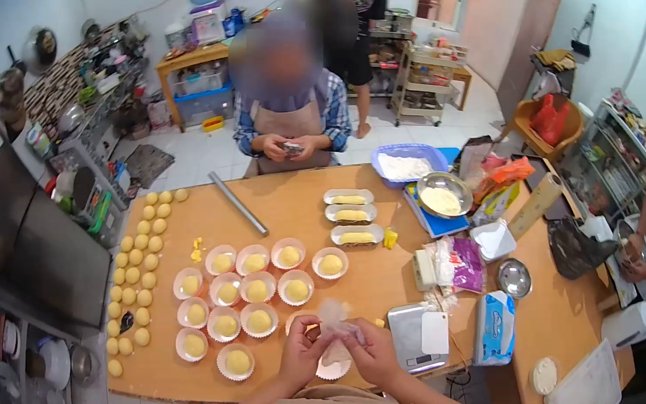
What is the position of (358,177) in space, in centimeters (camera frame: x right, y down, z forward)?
(12.0, -8.3, 91.8)

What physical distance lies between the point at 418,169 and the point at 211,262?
723 millimetres

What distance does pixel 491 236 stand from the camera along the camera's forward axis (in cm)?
68.9

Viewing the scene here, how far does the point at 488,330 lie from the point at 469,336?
0.221ft

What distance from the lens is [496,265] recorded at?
0.684m

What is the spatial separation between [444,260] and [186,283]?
72.4cm

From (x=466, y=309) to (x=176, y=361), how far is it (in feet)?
2.614

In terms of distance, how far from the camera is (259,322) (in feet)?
1.989

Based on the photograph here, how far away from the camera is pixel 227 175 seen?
2.087 m

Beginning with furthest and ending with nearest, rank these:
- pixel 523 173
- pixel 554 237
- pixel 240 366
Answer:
pixel 554 237 → pixel 523 173 → pixel 240 366

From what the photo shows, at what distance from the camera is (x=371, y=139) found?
6.907 feet

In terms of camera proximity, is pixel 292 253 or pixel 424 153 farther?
pixel 424 153

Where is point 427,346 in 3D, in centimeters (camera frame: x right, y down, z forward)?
(25.7, 34.9, 55.9)

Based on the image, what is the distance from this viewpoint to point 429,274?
63.6cm

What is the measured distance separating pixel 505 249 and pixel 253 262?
0.734 m

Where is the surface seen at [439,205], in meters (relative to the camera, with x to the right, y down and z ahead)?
(0.349, 0.007, 0.760)

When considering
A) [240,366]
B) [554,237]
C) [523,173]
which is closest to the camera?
[240,366]

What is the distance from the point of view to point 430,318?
60.1 cm

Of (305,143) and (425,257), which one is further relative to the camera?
(305,143)

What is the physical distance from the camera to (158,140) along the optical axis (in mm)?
2235

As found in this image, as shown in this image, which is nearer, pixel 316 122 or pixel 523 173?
pixel 523 173

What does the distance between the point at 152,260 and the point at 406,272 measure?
0.768m

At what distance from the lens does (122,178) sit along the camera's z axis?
1.768m
